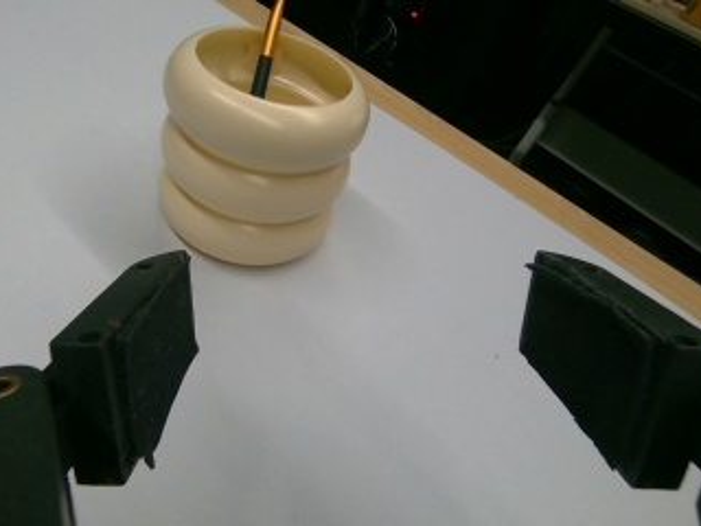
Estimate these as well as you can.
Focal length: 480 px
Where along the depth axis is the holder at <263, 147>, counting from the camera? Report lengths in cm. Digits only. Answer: 20.8
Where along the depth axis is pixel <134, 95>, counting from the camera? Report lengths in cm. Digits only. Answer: 34.8
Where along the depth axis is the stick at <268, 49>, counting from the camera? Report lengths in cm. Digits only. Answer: 25.0
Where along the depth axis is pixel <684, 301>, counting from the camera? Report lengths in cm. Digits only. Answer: 42.8
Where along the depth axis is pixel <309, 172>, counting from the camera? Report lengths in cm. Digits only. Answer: 22.5
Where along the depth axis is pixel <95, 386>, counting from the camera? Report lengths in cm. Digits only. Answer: 6.4
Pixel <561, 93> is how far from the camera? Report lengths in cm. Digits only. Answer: 153.1
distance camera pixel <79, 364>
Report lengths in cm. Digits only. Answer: 6.3
